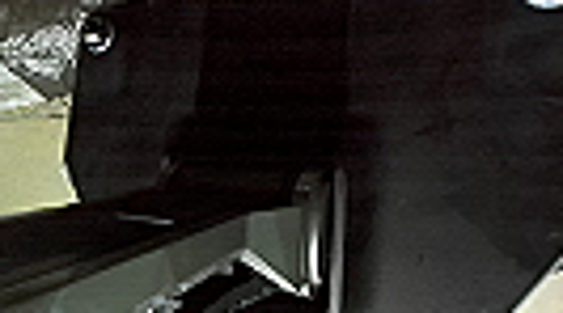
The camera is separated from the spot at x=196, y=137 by 19 inches.
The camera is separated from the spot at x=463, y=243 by 15 inches.
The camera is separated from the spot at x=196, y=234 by 8 inches.
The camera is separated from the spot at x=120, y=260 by 6 inches.
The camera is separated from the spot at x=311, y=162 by 17 inches.
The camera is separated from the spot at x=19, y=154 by 38 inches.
